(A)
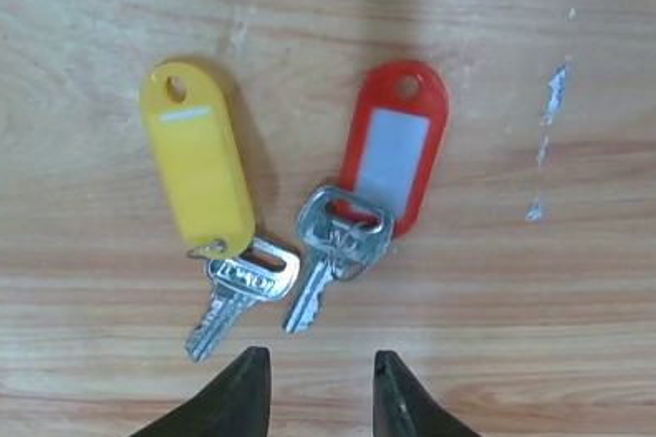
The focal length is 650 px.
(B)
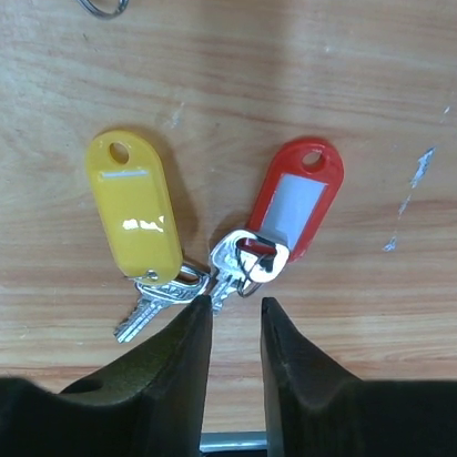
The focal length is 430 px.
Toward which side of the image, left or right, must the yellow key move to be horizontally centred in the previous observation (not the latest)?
right
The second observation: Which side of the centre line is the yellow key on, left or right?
left
